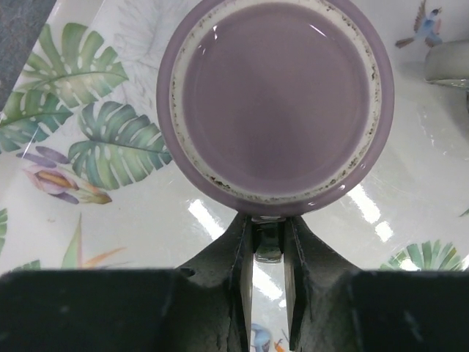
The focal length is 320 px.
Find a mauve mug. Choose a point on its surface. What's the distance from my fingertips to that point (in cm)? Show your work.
Where the fingertips would meet: at (269, 212), depth ≈ 15.0 cm
Mauve mug: at (275, 86), depth ≈ 10.4 cm
Forward = object depth - fingertip depth = 10.4 - 15.0 = -4.6 cm
Right of the fingertips ≈ 0.2 cm
Down from the fingertips ≈ -4.6 cm
Total distance = sqrt(forward^2 + right^2 + down^2) = sqrt((-4.6)^2 + 0.2^2 + (-4.6)^2) = 6.5 cm
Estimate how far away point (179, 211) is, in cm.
20.3
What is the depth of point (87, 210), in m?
0.205
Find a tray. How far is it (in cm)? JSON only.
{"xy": [90, 203], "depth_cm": 20.4}
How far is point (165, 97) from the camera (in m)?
0.102
